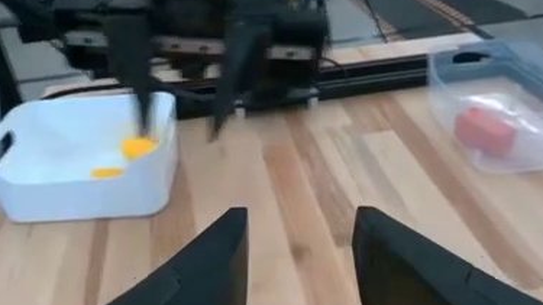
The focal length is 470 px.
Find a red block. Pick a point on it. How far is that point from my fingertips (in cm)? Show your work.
Where the fingertips would meet: at (304, 229), depth ≈ 10.9 cm
Red block: at (485, 132), depth ≈ 51.3 cm
Ahead = object depth - fingertip depth = 51.3 - 10.9 = 40.4 cm
Right of the fingertips ≈ 23.9 cm
Down from the fingertips ≈ -3.8 cm
Distance = √(ahead² + right² + down²) = √(40.4² + 23.9² + (-3.8)²) = 47.1 cm
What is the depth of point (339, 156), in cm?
57.2
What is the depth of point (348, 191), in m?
0.515
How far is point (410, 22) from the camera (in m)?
3.532
